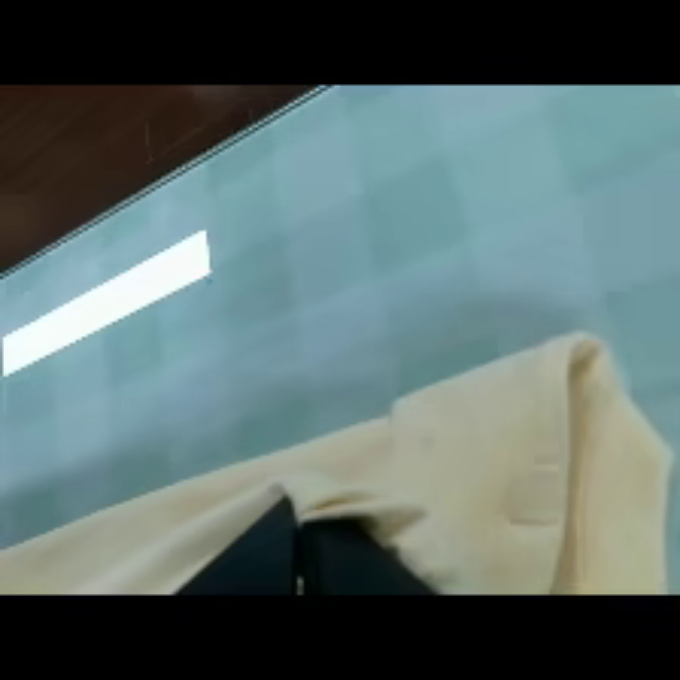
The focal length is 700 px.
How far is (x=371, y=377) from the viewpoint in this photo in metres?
0.287

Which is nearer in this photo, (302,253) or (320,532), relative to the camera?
(320,532)

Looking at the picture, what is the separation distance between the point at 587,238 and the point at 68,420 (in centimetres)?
27.1

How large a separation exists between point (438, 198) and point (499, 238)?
33 mm

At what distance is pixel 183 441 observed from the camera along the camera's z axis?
332mm

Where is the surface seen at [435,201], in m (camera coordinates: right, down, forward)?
(0.058, -0.074, 0.290)

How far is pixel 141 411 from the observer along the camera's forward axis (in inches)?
13.83

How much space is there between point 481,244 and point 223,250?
0.425 feet

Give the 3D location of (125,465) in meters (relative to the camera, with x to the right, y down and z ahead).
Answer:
(-0.085, 0.044, 0.348)

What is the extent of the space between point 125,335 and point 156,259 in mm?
43

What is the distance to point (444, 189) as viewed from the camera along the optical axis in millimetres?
289

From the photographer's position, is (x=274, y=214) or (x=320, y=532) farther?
(x=274, y=214)

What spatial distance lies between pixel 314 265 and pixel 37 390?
0.185 meters

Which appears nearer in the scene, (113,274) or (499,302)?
(499,302)

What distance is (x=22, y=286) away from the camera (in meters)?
0.425

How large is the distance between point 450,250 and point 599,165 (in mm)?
61

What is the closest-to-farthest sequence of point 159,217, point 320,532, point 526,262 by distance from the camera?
point 320,532 < point 526,262 < point 159,217

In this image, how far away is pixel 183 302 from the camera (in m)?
0.351

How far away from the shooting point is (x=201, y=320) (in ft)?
1.123

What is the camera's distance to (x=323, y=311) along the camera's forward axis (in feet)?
1.008

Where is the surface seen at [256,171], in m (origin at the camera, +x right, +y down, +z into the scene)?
(-0.019, -0.103, 0.344)

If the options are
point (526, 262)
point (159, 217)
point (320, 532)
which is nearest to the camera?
point (320, 532)

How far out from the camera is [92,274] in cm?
39.3
